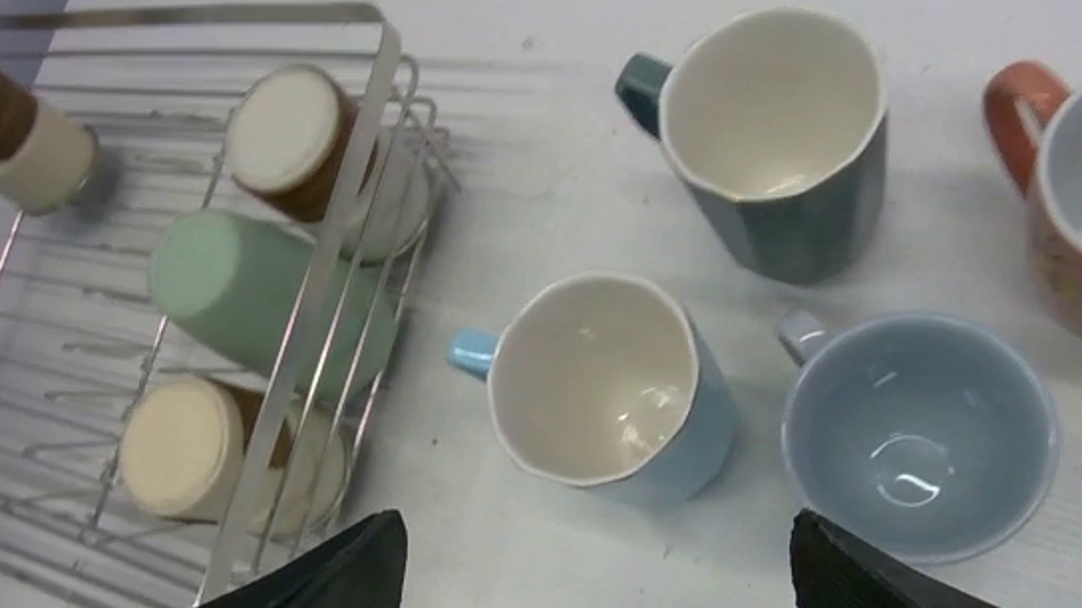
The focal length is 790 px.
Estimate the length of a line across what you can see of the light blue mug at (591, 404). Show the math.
Physical span ≈ 8.0 cm
Opposite edges: (509, 453), (701, 340)
Span in pixels = √((701 - 509)² + (453 - 340)²) = 223 px
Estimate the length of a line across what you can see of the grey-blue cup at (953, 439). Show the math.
Physical span ≈ 8.4 cm
Opposite edges: (783, 434), (1059, 443)
Span in pixels = √((1059 - 783)² + (443 - 434)²) = 276 px
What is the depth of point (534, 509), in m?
0.400
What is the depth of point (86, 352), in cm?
54.6
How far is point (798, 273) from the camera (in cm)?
35.6
